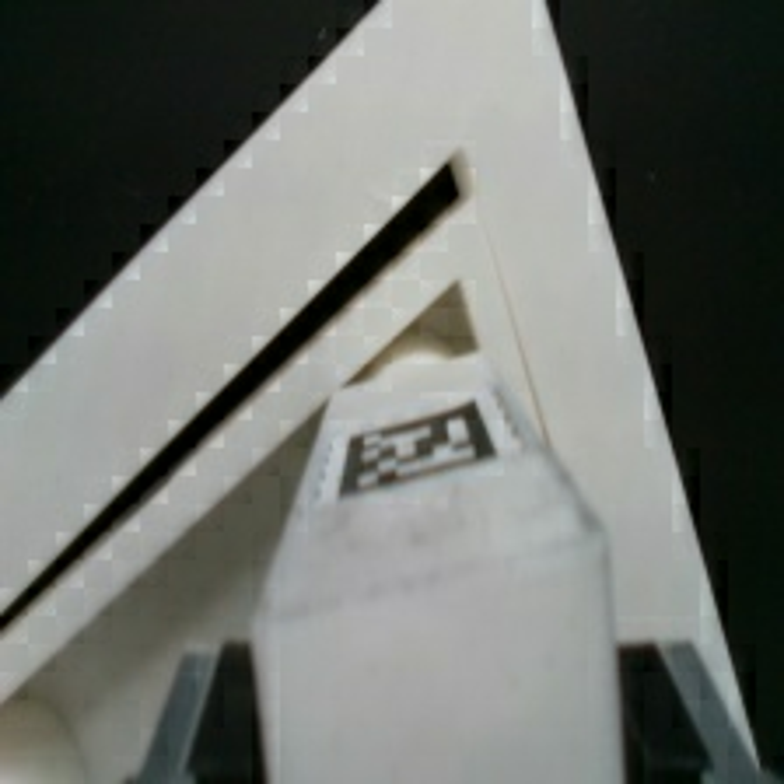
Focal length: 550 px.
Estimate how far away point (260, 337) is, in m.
0.11
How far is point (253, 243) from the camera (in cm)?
10.7
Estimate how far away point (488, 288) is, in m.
0.11
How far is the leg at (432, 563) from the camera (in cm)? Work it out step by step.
True size ≈ 3.0 cm
Edges: (274, 563), (607, 563)
Size in the image = 607 - 274 = 333 px
Distance = focal length * true size / size in the image = 550 * 3.0 / 333 = 5.0 cm
